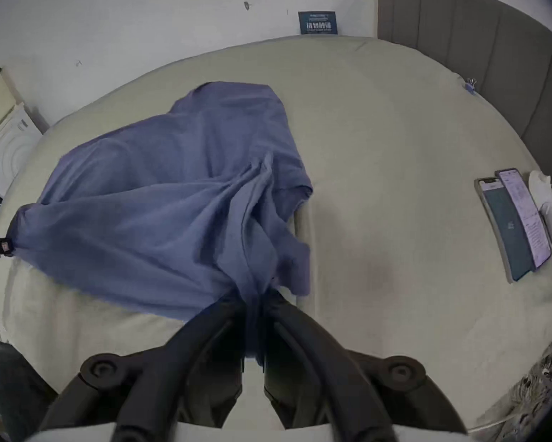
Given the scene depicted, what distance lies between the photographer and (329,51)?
1.455 ft

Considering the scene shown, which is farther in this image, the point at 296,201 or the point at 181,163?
the point at 181,163

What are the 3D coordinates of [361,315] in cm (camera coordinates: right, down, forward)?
(7.1, 7.8, 14.8)

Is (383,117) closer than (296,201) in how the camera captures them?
No

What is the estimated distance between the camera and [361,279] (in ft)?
0.52

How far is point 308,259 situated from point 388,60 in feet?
1.86

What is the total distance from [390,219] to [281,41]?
0.82 meters

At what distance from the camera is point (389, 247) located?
16.8cm

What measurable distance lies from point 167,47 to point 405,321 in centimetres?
117.2

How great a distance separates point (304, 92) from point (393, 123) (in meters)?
0.16

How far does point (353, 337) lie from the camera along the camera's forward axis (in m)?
0.14

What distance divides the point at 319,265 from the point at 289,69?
1.418 ft

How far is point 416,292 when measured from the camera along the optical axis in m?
0.15

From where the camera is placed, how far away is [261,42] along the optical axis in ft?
2.05

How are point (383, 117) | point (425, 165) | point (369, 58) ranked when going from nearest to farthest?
point (425, 165)
point (383, 117)
point (369, 58)

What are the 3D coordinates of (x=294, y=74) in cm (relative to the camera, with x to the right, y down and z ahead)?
(4.7, -30.8, 35.6)

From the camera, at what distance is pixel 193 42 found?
0.62m

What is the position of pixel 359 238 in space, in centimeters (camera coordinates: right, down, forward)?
(7.6, 1.7, 17.6)

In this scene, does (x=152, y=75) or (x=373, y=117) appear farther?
(x=152, y=75)

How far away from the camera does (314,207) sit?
19.6cm

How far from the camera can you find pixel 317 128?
0.25 m

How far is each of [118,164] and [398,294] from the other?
39.7 cm

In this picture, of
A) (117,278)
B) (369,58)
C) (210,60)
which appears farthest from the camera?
(210,60)
